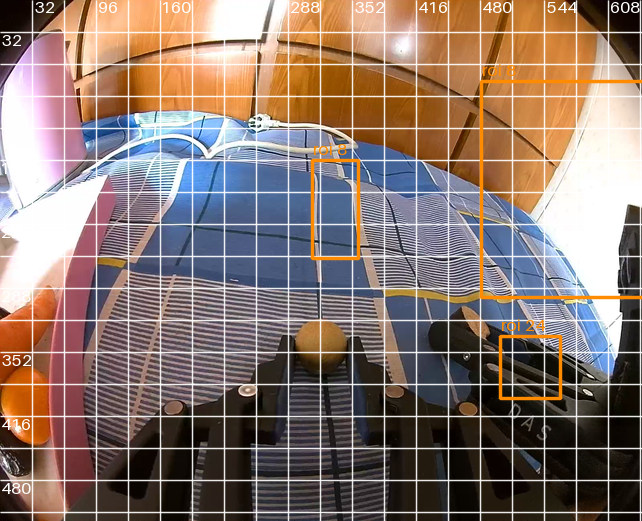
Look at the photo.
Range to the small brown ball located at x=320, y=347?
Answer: 10.8 centimeters or so.
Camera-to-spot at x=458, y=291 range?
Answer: Roughly 18.7 centimeters from the viewpoint.
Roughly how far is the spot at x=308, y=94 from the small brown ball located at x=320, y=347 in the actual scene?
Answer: Around 38.8 centimeters, point to point.
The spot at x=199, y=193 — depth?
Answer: 19.6 centimeters from the camera.
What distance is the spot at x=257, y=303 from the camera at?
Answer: 14.1 centimeters from the camera.
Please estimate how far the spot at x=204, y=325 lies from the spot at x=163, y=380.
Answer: roughly 3.9 centimeters
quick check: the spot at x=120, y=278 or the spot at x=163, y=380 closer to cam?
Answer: Going with the spot at x=163, y=380.
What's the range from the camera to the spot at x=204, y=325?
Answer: 12.3 centimeters, roughly.
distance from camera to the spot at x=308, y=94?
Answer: 31.4 centimeters from the camera.
